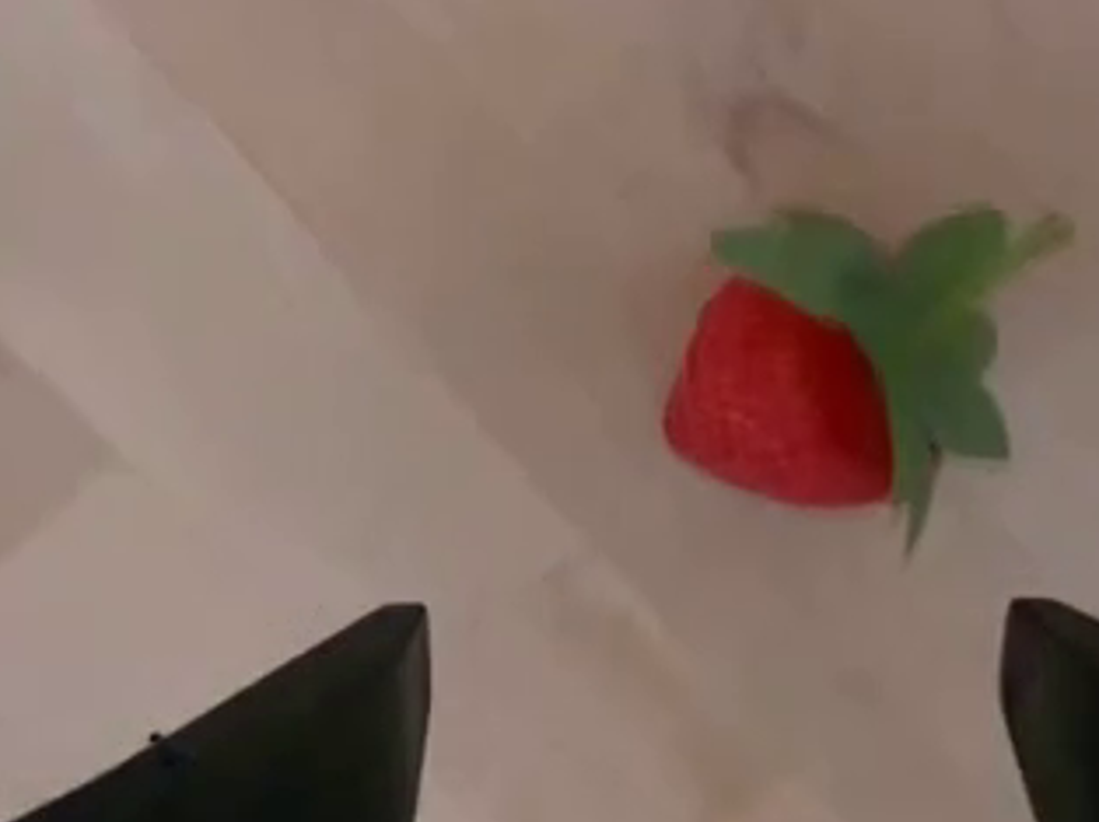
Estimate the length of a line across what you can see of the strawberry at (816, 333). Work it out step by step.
True size: about 3.0 cm
Endpoints: (708, 302), (980, 381)
Size in pixels = sqrt((980 - 708)^2 + (381 - 302)^2) = 283 px
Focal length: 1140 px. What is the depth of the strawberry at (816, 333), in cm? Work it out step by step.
Depth = focal length * true size / size in pixels = 1140 * 3.0 / 283 = 12.1 cm
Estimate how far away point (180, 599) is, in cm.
17.4
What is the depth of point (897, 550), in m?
0.158
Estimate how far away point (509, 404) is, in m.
0.153
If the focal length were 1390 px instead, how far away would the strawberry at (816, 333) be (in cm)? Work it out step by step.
Depth = focal length * true size / size in pixels = 1390 * 3.0 / 283 = 14.7 cm
